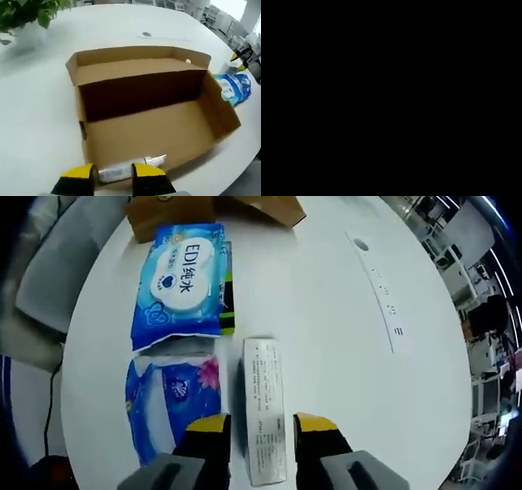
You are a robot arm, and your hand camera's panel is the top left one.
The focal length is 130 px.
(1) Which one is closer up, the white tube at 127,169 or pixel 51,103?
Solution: The white tube at 127,169 is in front.
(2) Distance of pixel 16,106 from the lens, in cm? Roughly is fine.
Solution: I'd say 24 centimetres.
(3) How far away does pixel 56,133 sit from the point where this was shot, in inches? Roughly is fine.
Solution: Somewhere near 9 inches.
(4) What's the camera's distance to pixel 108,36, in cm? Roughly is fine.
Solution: About 46 centimetres.
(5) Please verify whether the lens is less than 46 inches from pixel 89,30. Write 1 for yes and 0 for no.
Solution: 1
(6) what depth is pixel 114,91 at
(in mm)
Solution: It's roughly 226 millimetres from the lens.
